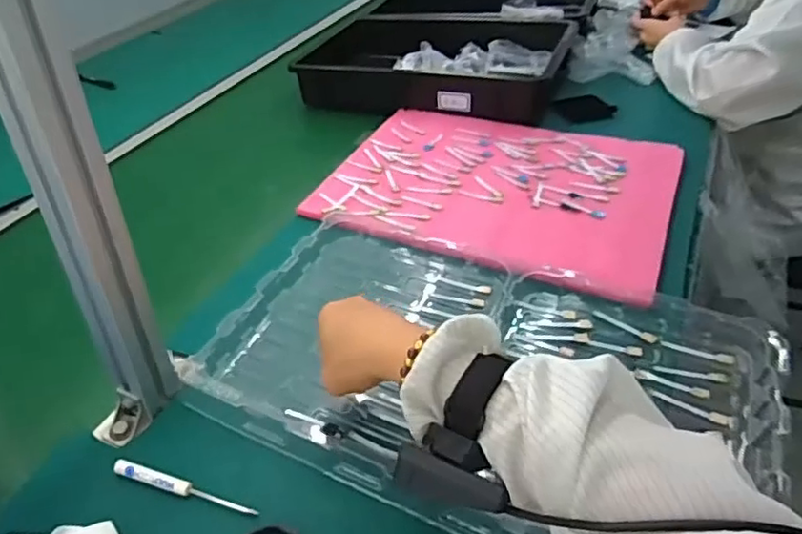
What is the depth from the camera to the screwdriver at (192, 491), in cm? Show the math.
Edge pixels: (113, 465), (258, 515)
True size across the line of sight ≈ 12.3 cm
Size in pixels = √((258 − 113)² + (515 − 465)²) = 153 px
Focal length ≈ 620 px
Distance = focal length × true size / size in pixels = 620 × 12.3 / 153 = 49.8 cm
